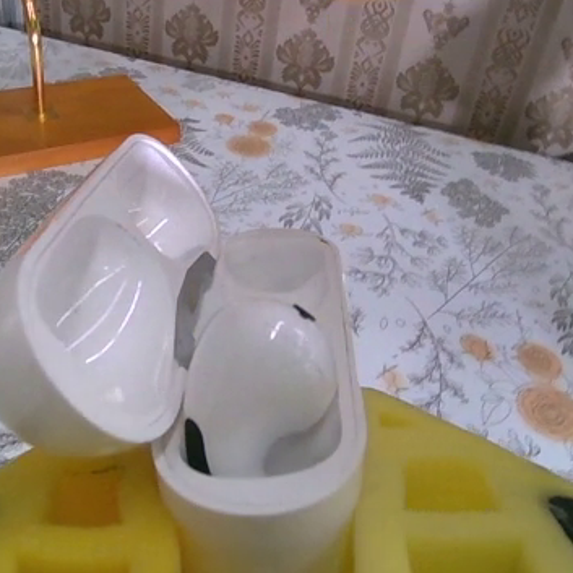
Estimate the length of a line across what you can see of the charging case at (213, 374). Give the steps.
Physical size ≈ 4.0 cm
Edges: (43, 224), (357, 500)
Size in pixels = √((357 − 43)² + (500 − 224)²) = 418 px
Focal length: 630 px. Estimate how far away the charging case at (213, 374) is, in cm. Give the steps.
Depth = focal length × physical size / size in pixels = 630 × 4.0 / 418 = 6.0 cm
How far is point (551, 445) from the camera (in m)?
0.338
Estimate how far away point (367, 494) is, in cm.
6.2
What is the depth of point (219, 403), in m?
0.062
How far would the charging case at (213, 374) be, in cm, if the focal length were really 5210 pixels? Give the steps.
Depth = focal length × physical size / size in pixels = 5210 × 4.0 / 418 = 49.9 cm
